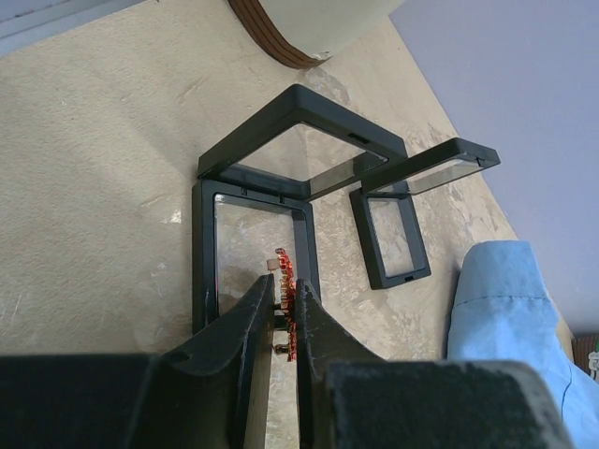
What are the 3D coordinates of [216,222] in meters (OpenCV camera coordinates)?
(-0.039, -0.002, 0.159)

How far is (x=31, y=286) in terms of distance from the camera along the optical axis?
0.12 m

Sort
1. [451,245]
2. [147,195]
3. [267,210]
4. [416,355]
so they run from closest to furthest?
[147,195], [267,210], [416,355], [451,245]

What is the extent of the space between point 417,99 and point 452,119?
0.07m

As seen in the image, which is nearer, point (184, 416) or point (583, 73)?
point (184, 416)

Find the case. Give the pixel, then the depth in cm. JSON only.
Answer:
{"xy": [206, 253], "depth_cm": 15.2}

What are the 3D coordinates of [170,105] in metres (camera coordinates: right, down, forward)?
(-0.063, -0.057, 0.169)

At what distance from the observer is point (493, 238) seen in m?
0.43

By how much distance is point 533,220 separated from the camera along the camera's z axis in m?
0.47

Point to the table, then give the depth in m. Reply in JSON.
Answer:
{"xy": [94, 188], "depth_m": 0.136}

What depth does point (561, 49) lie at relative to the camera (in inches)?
13.64

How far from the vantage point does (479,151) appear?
0.703 ft

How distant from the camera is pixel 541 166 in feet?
1.40

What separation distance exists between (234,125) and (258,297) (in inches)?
4.28

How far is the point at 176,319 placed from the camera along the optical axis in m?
0.14

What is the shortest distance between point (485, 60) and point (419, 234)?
0.22 m

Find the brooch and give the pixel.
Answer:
(286, 281)

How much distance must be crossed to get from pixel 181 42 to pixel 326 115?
106 millimetres

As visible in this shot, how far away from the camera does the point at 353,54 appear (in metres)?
0.30

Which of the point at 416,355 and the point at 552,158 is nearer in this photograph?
the point at 416,355
